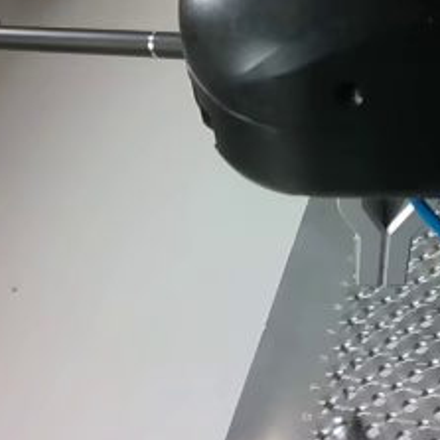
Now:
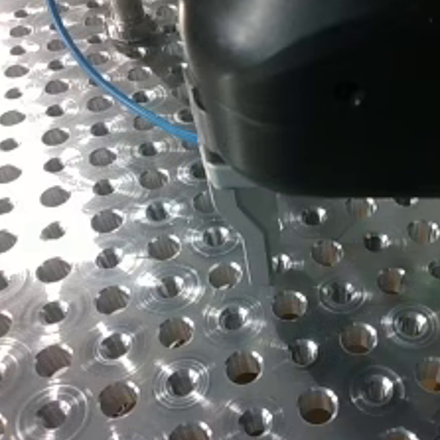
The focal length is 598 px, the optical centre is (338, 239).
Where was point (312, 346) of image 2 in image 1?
out of view
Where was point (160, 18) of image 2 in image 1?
out of view
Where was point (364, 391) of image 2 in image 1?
out of view
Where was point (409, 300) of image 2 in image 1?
out of view
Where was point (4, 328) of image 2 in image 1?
out of view
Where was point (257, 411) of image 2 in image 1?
out of view
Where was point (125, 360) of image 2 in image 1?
out of view
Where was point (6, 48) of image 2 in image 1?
out of view
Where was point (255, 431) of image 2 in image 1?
out of view
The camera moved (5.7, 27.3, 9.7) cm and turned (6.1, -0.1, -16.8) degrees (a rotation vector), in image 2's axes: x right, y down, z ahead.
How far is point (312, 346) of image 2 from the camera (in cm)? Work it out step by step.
Same point in image 1: out of view, so can't triangulate
Depth by eye ~ 14.6 cm
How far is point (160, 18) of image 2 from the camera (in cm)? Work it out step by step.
Same point in image 1: out of view, so can't triangulate
Depth by eye ~ 24.4 cm
